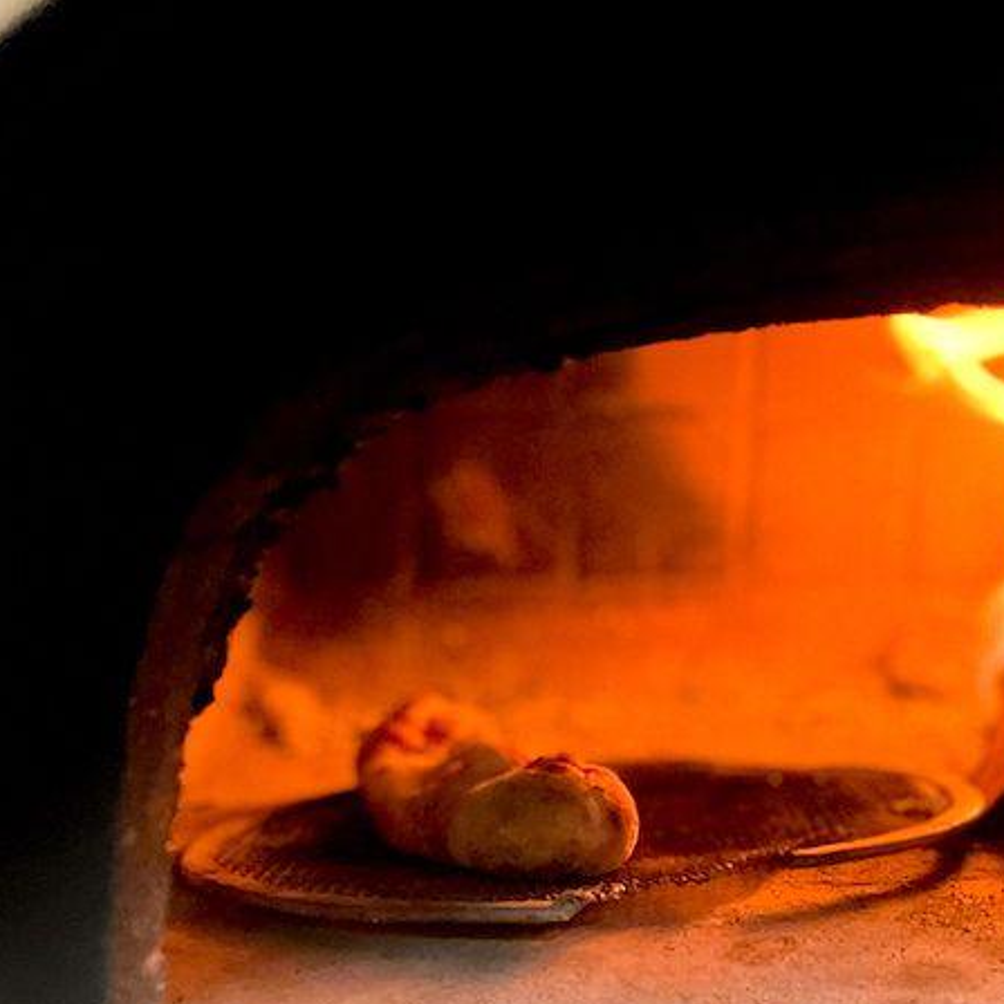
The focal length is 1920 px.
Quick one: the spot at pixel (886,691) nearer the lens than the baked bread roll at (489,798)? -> no
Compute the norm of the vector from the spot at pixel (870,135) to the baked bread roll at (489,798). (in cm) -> 35.3 cm
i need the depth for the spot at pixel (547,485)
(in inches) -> 43.6 in
